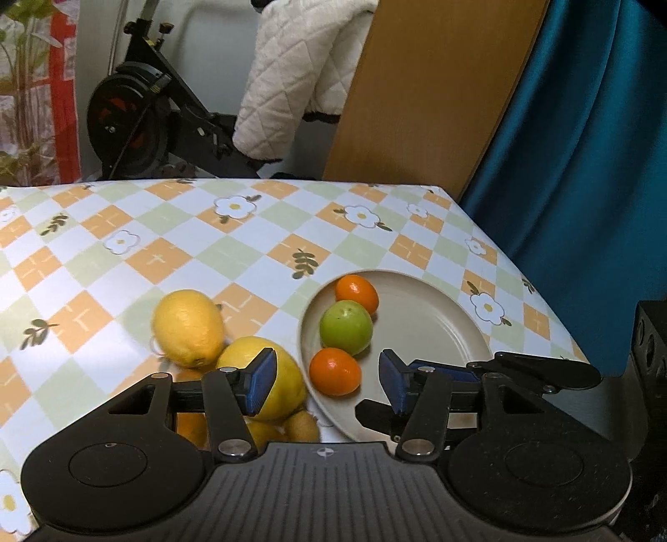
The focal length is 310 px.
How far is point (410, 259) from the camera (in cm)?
40.0
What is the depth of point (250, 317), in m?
0.278
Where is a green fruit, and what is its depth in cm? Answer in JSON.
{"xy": [346, 324], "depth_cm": 24.1}
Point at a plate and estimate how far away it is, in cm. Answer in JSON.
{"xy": [420, 322], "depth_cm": 31.3}
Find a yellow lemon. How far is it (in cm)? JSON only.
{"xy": [186, 324], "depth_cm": 19.7}
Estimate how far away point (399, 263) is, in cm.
38.8
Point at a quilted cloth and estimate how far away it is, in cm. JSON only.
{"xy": [309, 44], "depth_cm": 56.1}
